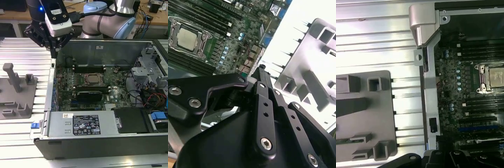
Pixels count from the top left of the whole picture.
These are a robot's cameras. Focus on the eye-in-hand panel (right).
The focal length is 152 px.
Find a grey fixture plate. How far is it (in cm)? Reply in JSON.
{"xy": [382, 117], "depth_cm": 36.3}
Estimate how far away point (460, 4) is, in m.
0.209
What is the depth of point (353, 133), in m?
0.359
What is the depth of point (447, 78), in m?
0.356
